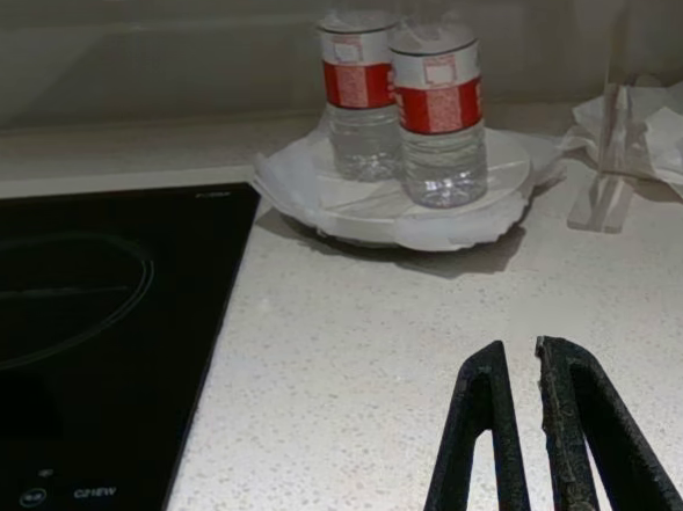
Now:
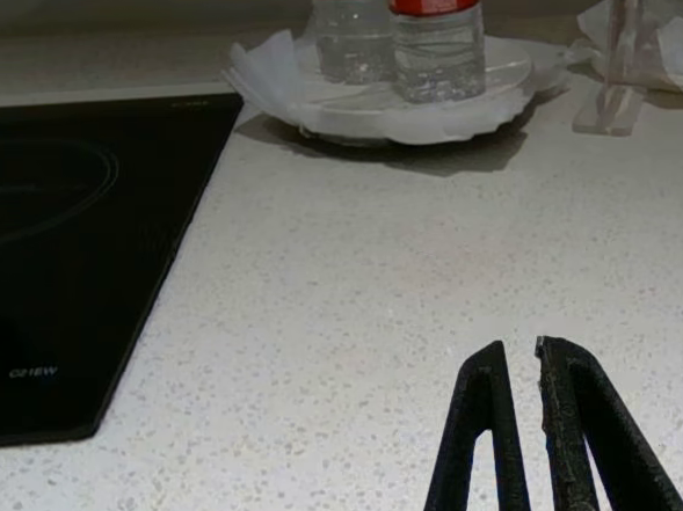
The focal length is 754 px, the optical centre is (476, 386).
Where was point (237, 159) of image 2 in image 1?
[259, 256]
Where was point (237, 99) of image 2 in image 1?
[257, 188]
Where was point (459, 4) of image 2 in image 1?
[464, 124]
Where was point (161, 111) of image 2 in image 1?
[187, 202]
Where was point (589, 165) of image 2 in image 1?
[582, 266]
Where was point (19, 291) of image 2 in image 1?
[73, 404]
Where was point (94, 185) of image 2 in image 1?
[132, 287]
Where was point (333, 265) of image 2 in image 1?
[352, 377]
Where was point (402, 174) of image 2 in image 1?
[412, 275]
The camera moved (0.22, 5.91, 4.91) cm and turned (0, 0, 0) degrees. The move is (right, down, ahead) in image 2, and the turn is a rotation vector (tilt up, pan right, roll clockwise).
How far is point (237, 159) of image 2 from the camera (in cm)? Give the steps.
Match in image 1: (259, 256)
Lens distortion: small
Corrected for the turn = (259, 256) rotated by (0, 0, 0) degrees = (259, 256)
Shift in y = 256 - 159 = 97 px
Pixels from centre = 256 - 386 = -130 px
Depth = (focal length × move down - pixels from centre × move ahead) / shift = (754 × 5.91 - (-130) × 4.91) / 97 = (4456.14 - (-638.3)) / 97 = 5094.44 / 97 = 52.5 cm
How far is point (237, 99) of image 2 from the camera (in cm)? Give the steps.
Match in image 1: (257, 188)
Lens distortion: small
Corrected for the turn = (257, 188) rotated by (0, 0, 0) degrees = (257, 188)
Shift in y = 188 - 99 = 89 px
Pixels from centre = 188 - 386 = -198 px
Depth = (focal length × move down - pixels from centre × move ahead) / shift = (754 × 5.91 - (-198) × 4.91) / 89 = (4456.14 - (-972.18)) / 89 = 5428.32 / 89 = 61.0 cm
